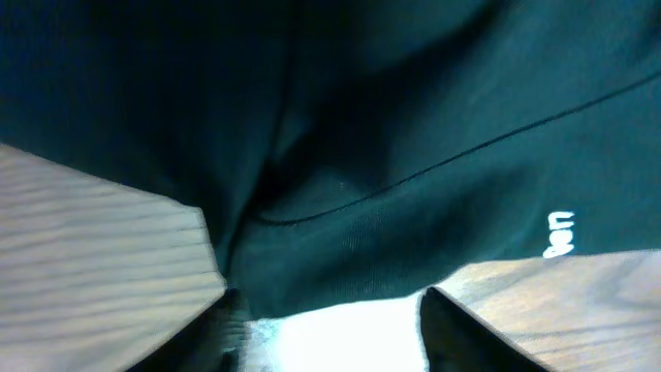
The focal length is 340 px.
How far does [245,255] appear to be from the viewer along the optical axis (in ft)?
0.43

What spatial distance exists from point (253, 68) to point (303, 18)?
2.2cm

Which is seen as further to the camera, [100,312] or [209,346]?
[100,312]

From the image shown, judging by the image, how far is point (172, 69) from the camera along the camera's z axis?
4.00 inches

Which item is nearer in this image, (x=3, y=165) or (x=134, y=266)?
(x=3, y=165)

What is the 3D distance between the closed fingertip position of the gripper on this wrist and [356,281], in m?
0.05

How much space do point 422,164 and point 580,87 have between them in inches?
2.69

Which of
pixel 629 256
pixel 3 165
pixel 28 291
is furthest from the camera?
pixel 629 256

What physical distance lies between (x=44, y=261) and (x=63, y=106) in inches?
2.42

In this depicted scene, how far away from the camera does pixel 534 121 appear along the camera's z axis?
131mm

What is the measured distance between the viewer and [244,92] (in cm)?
10.8

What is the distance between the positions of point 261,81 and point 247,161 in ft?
0.09

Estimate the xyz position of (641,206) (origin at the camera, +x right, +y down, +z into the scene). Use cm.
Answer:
(14.5, 0.9, 15.6)

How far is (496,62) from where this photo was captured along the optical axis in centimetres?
11.6

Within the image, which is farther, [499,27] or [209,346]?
[499,27]

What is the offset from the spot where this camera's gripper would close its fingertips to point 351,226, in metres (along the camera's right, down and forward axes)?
(0.008, -0.017, 0.039)

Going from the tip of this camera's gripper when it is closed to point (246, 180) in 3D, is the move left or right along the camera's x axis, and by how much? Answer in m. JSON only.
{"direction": "left", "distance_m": 0.030}

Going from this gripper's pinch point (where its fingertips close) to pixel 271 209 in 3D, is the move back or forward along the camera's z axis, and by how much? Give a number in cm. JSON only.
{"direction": "forward", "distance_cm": 2.9}

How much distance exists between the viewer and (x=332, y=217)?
0.426ft

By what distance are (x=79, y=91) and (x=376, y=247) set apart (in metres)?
0.12

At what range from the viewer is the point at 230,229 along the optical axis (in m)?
0.13

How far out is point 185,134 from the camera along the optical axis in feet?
0.36

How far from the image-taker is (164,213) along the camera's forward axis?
12.2cm

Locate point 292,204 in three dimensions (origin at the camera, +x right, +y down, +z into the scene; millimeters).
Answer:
(-15, 7, 124)

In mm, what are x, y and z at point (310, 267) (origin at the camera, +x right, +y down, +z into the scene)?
(-10, 33, 139)

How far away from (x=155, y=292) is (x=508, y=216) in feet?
0.50

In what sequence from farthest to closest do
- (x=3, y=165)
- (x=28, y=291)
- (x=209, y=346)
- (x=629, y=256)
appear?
1. (x=629, y=256)
2. (x=28, y=291)
3. (x=3, y=165)
4. (x=209, y=346)
